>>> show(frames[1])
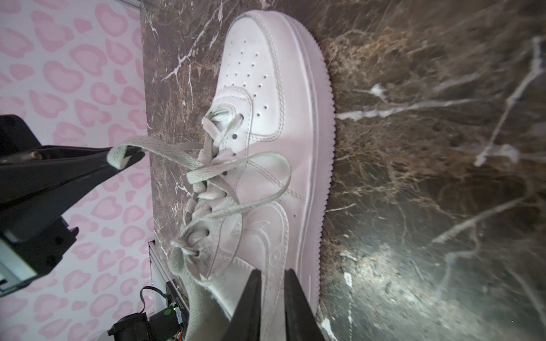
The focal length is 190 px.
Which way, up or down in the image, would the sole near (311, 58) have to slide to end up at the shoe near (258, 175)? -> down
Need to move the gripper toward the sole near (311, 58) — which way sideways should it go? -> right
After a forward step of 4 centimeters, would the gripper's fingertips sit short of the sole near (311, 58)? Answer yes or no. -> Yes.
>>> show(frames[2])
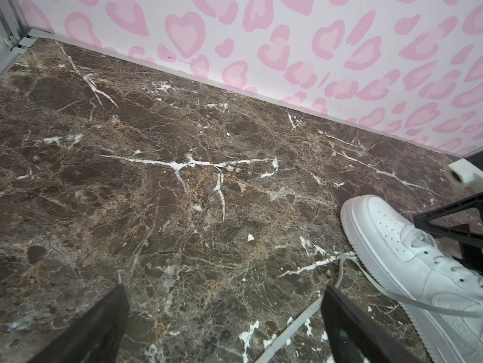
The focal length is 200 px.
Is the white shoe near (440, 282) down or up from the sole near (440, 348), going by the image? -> up
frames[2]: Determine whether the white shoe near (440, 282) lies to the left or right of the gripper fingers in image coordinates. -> right
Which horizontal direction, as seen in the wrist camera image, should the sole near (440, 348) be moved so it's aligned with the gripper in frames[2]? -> left
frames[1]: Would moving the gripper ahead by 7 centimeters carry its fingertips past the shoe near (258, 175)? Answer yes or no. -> Yes.
